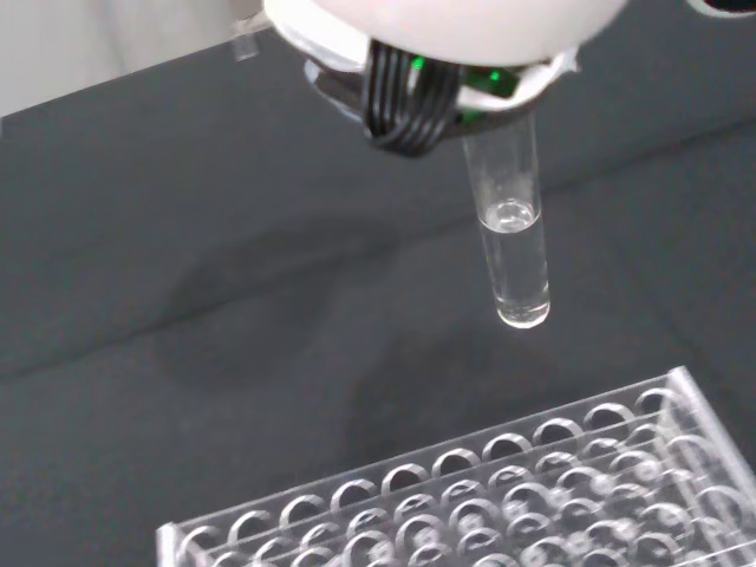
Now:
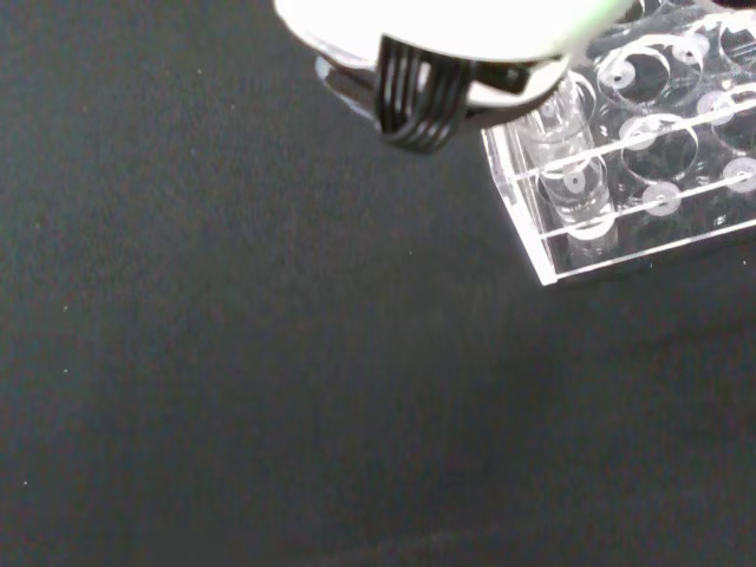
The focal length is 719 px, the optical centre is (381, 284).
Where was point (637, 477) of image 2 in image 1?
out of view
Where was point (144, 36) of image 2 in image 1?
out of view
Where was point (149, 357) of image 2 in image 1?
out of view
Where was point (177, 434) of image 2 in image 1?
out of view
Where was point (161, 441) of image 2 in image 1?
out of view
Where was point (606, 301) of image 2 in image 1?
out of view
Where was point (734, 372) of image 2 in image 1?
out of view
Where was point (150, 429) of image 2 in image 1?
out of view
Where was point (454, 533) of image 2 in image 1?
out of view
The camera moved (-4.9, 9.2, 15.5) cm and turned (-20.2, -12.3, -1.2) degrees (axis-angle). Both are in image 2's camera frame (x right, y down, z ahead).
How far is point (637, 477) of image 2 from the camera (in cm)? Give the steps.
Same point in image 1: out of view, so can't triangulate
Depth by eye ≈ 24.6 cm
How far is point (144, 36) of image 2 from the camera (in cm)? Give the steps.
Same point in image 1: out of view, so can't triangulate
Depth by eye ≈ 37.5 cm
